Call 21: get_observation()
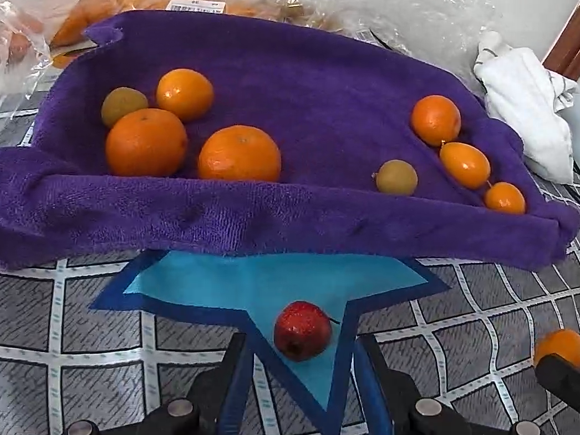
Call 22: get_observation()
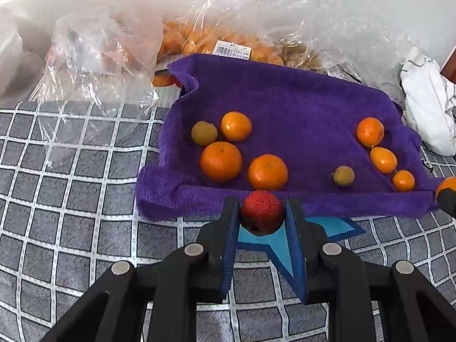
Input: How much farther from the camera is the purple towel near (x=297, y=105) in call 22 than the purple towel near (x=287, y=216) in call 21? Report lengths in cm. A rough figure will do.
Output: 20 cm.
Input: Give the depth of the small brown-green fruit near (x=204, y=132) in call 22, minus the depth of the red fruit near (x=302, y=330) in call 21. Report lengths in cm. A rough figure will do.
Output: 12 cm.
